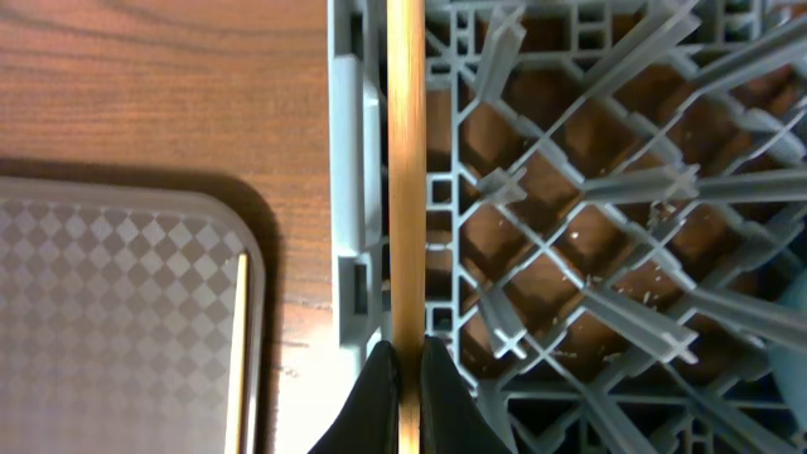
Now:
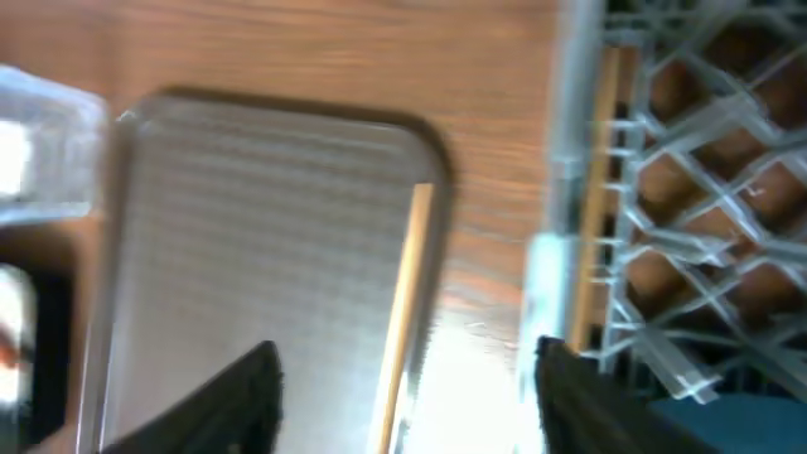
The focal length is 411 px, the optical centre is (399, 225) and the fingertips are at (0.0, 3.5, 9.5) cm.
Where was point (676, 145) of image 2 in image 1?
[494, 197]
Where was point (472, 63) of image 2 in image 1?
[280, 114]
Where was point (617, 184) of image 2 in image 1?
[441, 243]
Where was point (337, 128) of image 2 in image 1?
[138, 198]
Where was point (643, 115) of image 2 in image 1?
[460, 165]
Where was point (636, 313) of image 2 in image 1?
[476, 379]
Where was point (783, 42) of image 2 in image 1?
[576, 83]
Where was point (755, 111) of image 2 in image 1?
[563, 157]
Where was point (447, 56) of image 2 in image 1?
[251, 107]
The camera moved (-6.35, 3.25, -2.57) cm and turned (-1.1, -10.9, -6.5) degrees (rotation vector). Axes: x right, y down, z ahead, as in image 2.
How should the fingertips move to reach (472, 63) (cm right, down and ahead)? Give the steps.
Same point in image 1: (280, 114)
Lens distortion: small
With the camera's turn undone = (280, 114) rotated by (1.1, 10.9, 6.5) degrees = (374, 101)
Shift in x = 374 - 472 = -98 px
Pixels from centre = 374 - 399 = -25 px
Depth = (focal length * move right - pixels from centre * move ahead) / shift = (411 * (-6.35) - (-25) * (-2.57)) / (-98) = (-2609.85 - 64.25) / (-98) = -2674.1 / (-98) = 27.3 cm
Right of the camera = (x - centre x) * depth / focal length = (472 - 399) * 27.3 / 411 = 4.8 cm
Down from the camera = (y - centre y) * depth / focal length = (63 - 225) * 27.3 / 411 = -10.8 cm
From the fingertips = (right, down, depth) - fingertips = (4.8, -10.8, 27.3) - (0.0, 3.5, 9.5) = (4.8, -14.3, 17.8) cm
Between the fingers? no
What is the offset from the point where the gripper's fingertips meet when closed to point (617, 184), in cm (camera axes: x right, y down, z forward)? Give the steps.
Same point in image 1: (441, 243)
Lens distortion: small
With the camera's turn undone = (441, 243) rotated by (1.1, 10.9, 6.5) degrees = (520, 245)
Shift in x = 520 - 617 = -97 px
Pixels from centre = 520 - 399 = 121 px
Depth = (focal length * move right - pixels from centre * move ahead) / shift = (411 * (-6.35) - 121 * (-2.57)) / (-97) = (-2609.85 - (-310.97)) / (-97) = -2298.88 / (-97) = 23.7 cm
Right of the camera = (x - centre x) * depth / focal length = (617 - 399) * 23.7 / 411 = 12.6 cm
Down from the camera = (y - centre y) * depth / focal length = (184 - 225) * 23.7 / 411 = -2.4 cm
From the fingertips = (right, down, depth) - fingertips = (12.6, -2.4, 23.7) - (0.0, 3.5, 9.5) = (12.6, -5.9, 14.2) cm
Between the fingers? no
